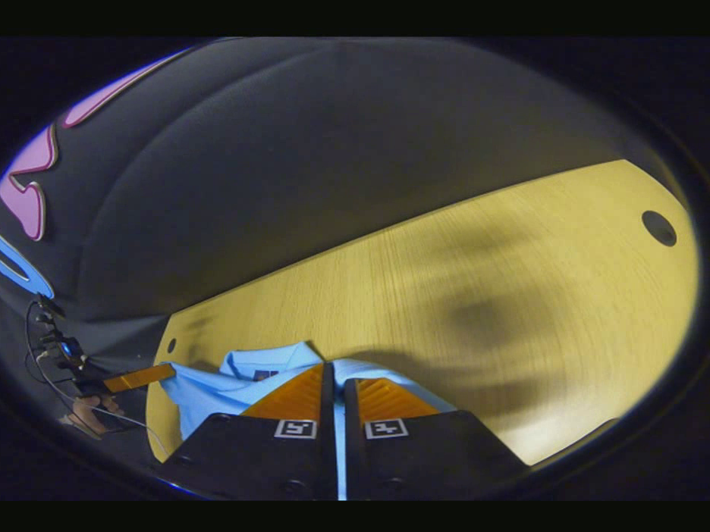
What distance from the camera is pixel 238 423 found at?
0.057 metres

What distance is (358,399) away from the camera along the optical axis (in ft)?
0.307

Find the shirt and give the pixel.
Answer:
(205, 392)

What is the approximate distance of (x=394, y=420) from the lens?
0.068 meters

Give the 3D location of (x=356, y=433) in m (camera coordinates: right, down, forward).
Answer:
(0.002, 0.070, 0.063)

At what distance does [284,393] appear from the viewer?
9.5 centimetres

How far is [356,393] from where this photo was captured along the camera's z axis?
100 mm

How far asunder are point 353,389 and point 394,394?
0.023m

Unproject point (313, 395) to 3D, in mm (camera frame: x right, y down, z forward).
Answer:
(-19, 73, 95)

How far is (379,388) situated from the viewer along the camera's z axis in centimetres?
10.6

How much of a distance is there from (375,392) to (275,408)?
0.052m

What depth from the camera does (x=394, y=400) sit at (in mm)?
91

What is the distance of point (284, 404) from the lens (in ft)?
0.275

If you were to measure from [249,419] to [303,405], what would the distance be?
2.9 centimetres
